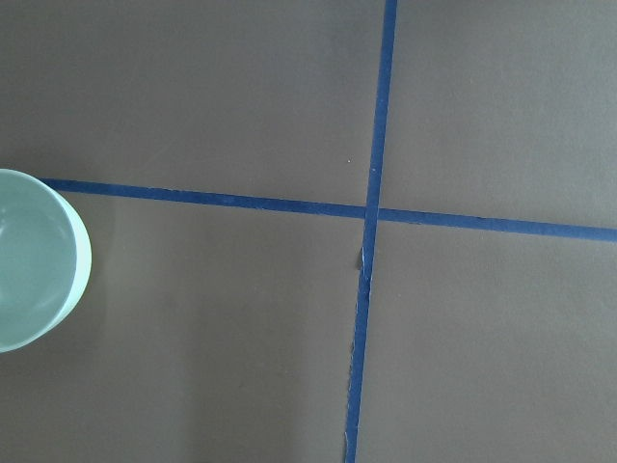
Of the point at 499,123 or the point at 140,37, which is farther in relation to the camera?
the point at 140,37

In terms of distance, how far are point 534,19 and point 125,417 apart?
0.473 meters

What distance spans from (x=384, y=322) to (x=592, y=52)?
27.9cm

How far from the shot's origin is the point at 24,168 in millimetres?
390

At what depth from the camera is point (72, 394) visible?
14.73 inches

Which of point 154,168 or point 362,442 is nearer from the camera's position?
point 362,442

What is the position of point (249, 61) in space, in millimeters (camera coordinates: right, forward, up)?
(-52, 382, 145)

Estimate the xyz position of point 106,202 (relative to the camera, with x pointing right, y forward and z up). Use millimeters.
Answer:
(-175, 383, 24)

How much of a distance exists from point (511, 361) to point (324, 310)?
153mm

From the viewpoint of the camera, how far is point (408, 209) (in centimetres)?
36.6

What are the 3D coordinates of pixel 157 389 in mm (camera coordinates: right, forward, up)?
(-126, 370, -132)

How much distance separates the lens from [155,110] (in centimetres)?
38.5

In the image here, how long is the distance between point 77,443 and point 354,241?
286 mm

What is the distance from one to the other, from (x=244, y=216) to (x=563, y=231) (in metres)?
0.259

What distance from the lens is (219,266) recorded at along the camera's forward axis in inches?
14.69

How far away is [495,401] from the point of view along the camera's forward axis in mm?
353

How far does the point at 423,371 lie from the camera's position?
1.173ft

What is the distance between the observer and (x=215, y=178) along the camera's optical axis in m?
0.378

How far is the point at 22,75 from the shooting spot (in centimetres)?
39.5
